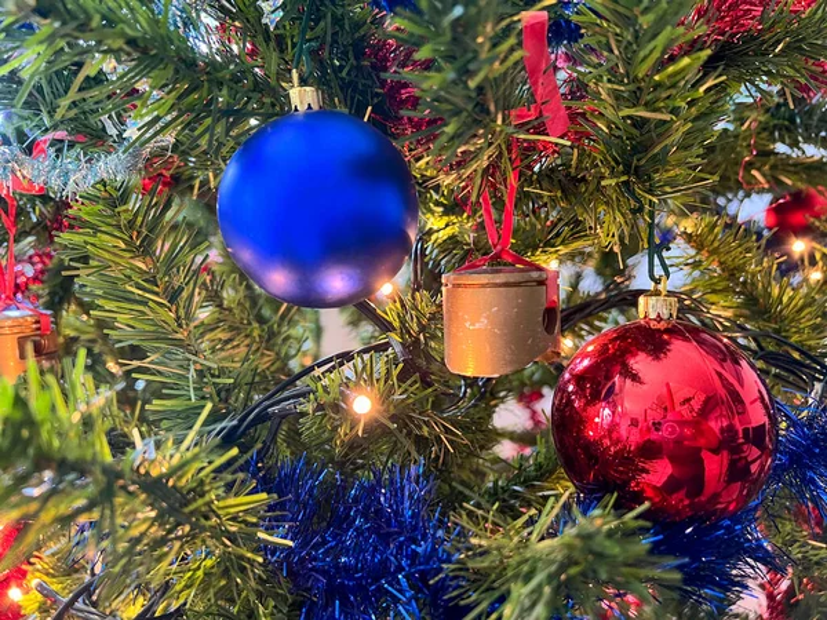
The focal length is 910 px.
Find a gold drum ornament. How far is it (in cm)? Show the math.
Position in the image: (499, 320)
Opposite edges: (445, 336), (558, 301)
Apparent size = sqrt((558 - 445)^2 + (336 - 301)^2) = 118 px
Real size ≈ 3.6 cm
Depth = focal length * real size / apparent size = 910 * 3.6 / 118 = 27.8 cm
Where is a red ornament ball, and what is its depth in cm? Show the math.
Position in the image: (665, 422)
Opposite edges: (557, 386), (772, 458)
Apparent size = sqrt((772 - 557)^2 + (458 - 386)^2) = 227 px
Real size ≈ 6.6 cm
Depth = focal length * real size / apparent size = 910 * 6.6 / 227 = 26.5 cm
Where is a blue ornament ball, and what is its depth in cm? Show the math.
Position in the image: (319, 208)
Opposite edges: (230, 160), (405, 256)
Apparent size = sqrt((405 - 230)^2 + (256 - 160)^2) = 200 px
Real size ≈ 5.6 cm
Depth = focal length * real size / apparent size = 910 * 5.6 / 200 = 25.5 cm
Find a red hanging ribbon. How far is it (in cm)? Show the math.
Position in the image: (554, 130)
Opposite edges: (510, 262), (546, 14)
Apparent size = sqrt((546 - 510)^2 + (262 - 14)^2) = 251 px
Real size ≈ 7.0 cm
Depth = focal length * real size / apparent size = 910 * 7.0 / 251 = 25.4 cm
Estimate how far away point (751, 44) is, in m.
0.298
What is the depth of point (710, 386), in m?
0.263
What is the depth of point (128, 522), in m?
0.224
